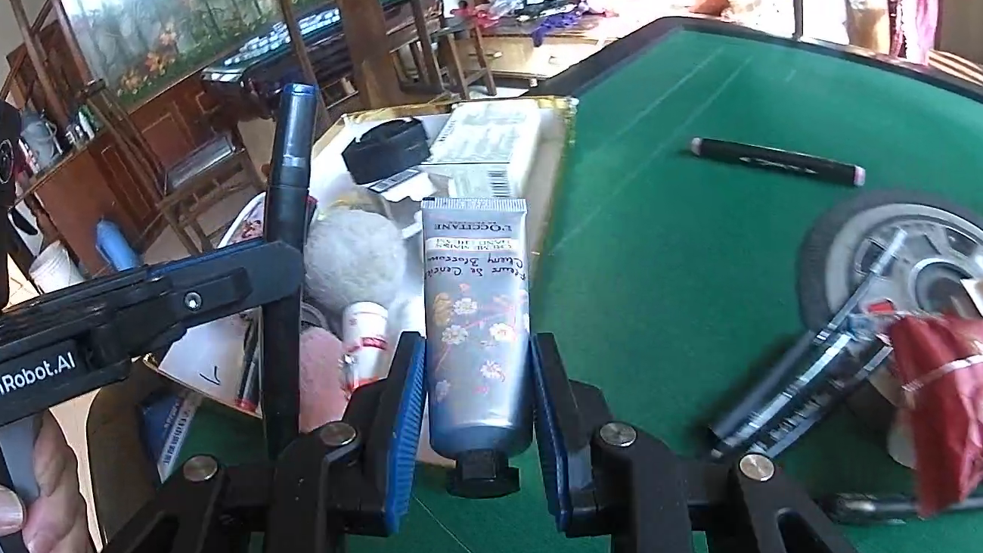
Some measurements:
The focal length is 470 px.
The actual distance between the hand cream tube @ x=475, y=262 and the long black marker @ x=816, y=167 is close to 30.6 cm.
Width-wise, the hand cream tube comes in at 2.5 cm.
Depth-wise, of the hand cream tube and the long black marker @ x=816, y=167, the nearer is the hand cream tube.
